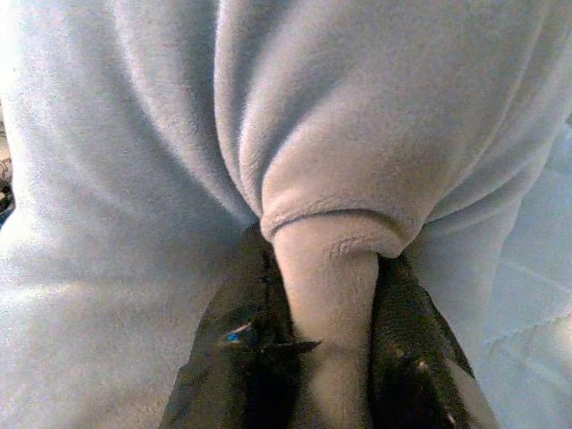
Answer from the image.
Seen from the camera, the spot at pixel (364, 376) lies at a depth of 6 cm.
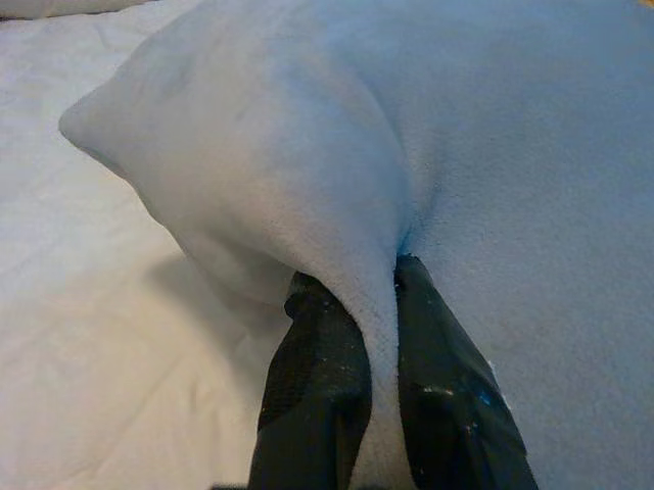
Seen from the camera, the spot at pixel (631, 390) lies at a depth of 8 cm.
